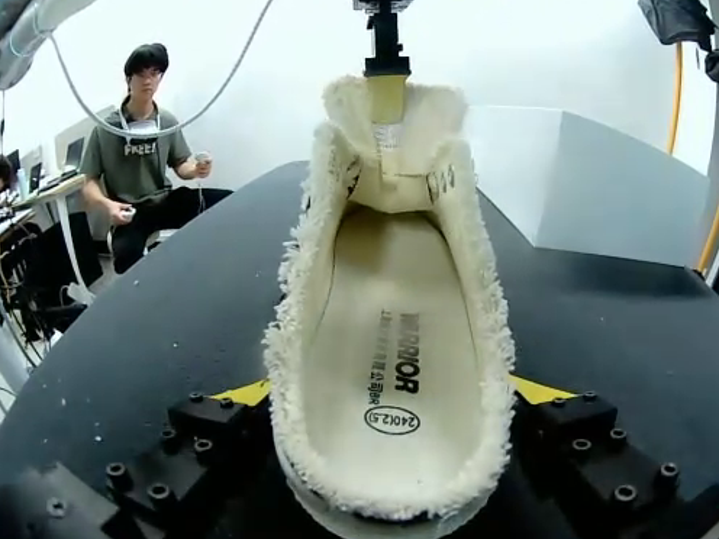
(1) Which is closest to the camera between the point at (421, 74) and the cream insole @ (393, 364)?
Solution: cream insole @ (393, 364)
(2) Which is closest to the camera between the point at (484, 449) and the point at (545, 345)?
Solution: point at (484, 449)
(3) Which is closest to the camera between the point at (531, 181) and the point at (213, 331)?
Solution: point at (213, 331)
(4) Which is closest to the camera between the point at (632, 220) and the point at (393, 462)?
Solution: point at (393, 462)
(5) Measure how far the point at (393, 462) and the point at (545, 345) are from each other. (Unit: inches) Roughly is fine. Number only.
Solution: 5
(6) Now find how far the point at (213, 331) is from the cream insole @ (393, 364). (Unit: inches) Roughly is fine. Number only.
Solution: 4
